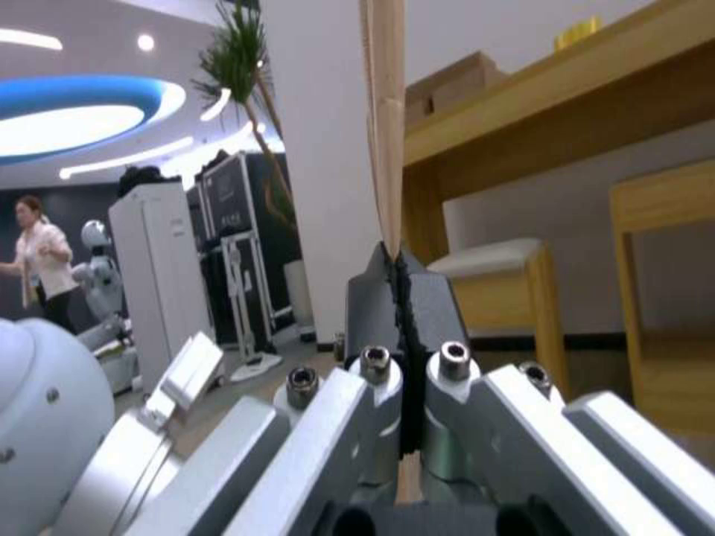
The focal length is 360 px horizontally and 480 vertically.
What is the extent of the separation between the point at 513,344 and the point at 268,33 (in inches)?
76.91

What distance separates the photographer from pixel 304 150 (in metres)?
2.208

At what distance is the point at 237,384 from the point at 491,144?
5.406 feet

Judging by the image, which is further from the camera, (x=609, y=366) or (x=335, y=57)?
(x=335, y=57)

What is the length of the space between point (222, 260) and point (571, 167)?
232.4cm

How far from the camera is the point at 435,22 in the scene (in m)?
1.604

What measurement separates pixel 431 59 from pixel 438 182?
0.426 metres

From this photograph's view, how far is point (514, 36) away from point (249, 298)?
194.8cm

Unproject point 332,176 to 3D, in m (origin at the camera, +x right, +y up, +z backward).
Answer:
(-0.147, 0.394, -2.098)

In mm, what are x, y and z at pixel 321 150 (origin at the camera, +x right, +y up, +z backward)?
(-214, 514, -2125)

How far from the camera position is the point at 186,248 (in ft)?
7.037

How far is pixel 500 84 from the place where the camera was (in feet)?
3.560

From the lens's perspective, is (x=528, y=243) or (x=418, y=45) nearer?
(x=528, y=243)

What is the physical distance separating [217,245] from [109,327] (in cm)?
91.9

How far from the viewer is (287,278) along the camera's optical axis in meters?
2.753

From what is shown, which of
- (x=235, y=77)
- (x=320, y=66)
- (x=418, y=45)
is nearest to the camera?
(x=418, y=45)

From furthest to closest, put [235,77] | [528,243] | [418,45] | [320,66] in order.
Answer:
[235,77], [320,66], [418,45], [528,243]

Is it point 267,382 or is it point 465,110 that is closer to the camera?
point 465,110

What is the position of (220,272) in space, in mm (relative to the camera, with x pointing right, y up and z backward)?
(-1066, -29, -2804)

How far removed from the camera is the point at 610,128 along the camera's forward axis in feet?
4.065

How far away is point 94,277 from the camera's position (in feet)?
8.529

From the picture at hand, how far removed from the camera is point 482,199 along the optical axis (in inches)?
62.52

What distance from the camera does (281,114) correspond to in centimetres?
228.8
